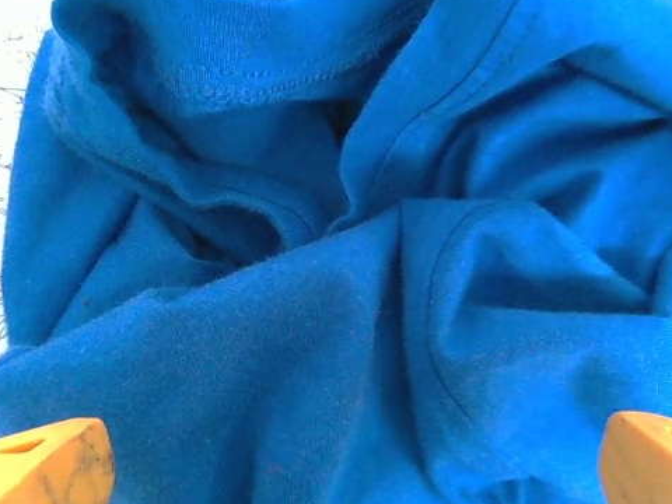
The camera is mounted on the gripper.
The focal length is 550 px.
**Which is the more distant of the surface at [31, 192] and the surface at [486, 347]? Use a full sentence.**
Measured from the camera, the farther of the surface at [31, 192] and the surface at [486, 347] is the surface at [31, 192].

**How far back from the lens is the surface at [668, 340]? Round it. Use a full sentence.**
From the look of it, the surface at [668, 340] is 0.12 metres from the camera.

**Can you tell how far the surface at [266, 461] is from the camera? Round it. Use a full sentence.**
The surface at [266, 461] appears at a camera distance of 0.11 metres.

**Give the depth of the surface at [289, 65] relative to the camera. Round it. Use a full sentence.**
The surface at [289, 65] is at a depth of 0.12 metres.

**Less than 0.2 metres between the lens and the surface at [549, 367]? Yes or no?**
yes

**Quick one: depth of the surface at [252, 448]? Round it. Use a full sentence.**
The depth of the surface at [252, 448] is 0.12 metres.

